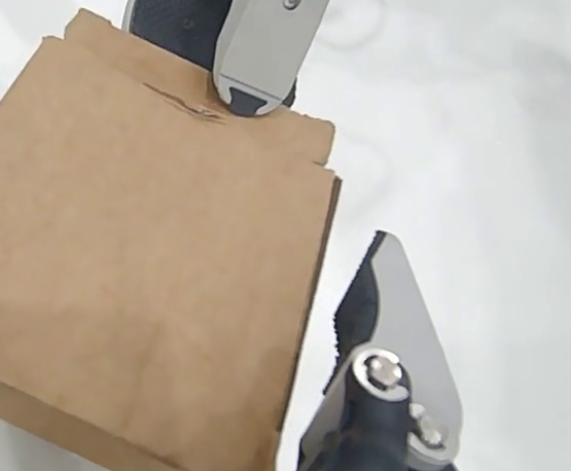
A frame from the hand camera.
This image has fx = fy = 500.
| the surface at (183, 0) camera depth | 6 in |
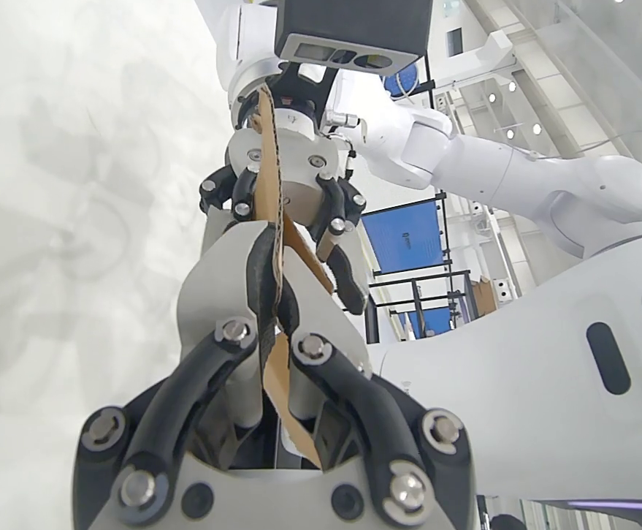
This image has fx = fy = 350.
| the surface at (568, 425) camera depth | 14 in |
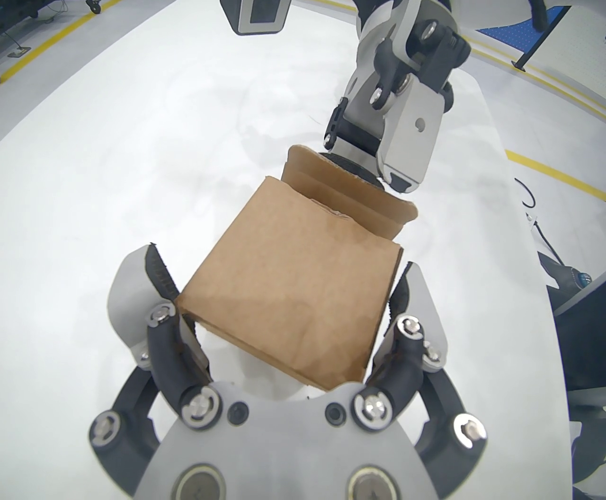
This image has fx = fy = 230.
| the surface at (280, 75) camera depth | 12 in |
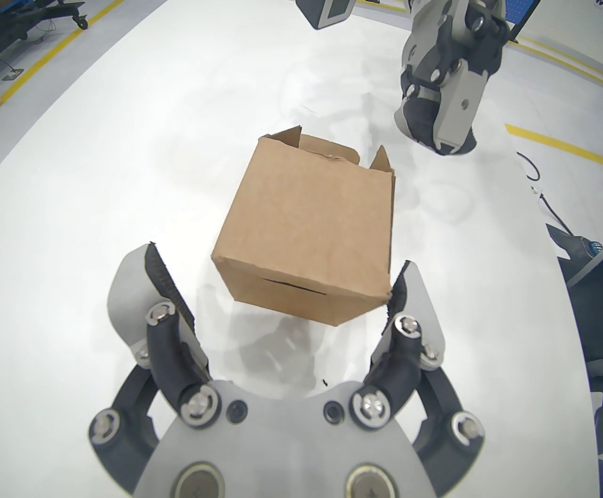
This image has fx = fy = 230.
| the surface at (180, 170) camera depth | 9 in |
